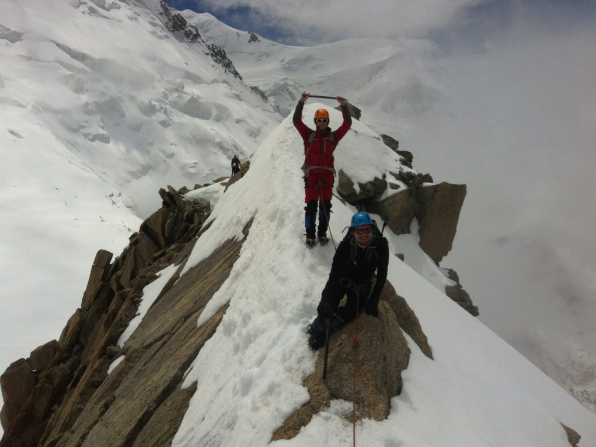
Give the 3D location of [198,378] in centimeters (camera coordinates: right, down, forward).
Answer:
(-158, 245, 527)

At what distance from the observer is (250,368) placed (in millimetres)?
4360

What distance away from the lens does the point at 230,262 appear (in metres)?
8.36

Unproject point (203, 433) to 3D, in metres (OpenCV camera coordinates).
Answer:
(-1.16, 2.57, 4.07)

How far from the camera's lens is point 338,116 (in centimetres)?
1764

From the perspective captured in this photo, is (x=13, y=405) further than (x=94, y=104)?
No

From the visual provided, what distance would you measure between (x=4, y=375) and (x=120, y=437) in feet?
40.8

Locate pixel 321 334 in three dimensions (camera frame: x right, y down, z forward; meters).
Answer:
(0.29, 1.35, 4.06)

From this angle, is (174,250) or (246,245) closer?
(246,245)

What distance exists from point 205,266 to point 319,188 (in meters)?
5.27

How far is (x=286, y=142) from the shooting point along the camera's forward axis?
519 inches

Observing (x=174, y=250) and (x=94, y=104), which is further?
(x=94, y=104)

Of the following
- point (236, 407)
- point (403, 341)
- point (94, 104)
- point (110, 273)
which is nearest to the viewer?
point (236, 407)

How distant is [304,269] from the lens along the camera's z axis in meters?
5.39

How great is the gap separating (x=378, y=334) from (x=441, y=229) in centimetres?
1691

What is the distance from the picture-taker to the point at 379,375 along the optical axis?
373cm

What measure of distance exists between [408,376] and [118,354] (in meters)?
8.29

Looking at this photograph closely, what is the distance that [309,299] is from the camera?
480 cm

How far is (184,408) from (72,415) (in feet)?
19.2

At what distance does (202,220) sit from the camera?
18.8m

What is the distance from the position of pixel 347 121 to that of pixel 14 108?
75261mm

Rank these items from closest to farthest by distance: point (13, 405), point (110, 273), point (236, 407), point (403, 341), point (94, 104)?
point (236, 407) → point (403, 341) → point (13, 405) → point (110, 273) → point (94, 104)

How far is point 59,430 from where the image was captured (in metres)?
8.89
